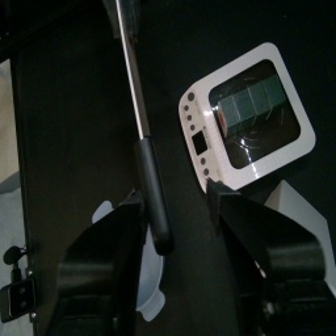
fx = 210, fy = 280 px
**Could you estimate how far the spot at (88,38) is from the camera?**
about 46.7 cm

**How far does the spot at (193,223) sit from the dark panel seen at (249,125)?**
about 15.3 cm

**Tell me if the dark panel seen at (249,125) is farther away than the spot at (200,47). Answer yes or no.**
no

**Of the spot at (79,80) and the spot at (193,223), which one is farther from the camera?**
the spot at (79,80)

**For this image, is the camera closer to the spot at (306,175) or not, when compared with the spot at (37,319)? Answer yes or no.**
yes

**Distance between the spot at (200,47) and the spot at (88,38) please**
about 25.7 cm

**How far from the camera would you say the spot at (265,40) is?**
about 37.9 cm

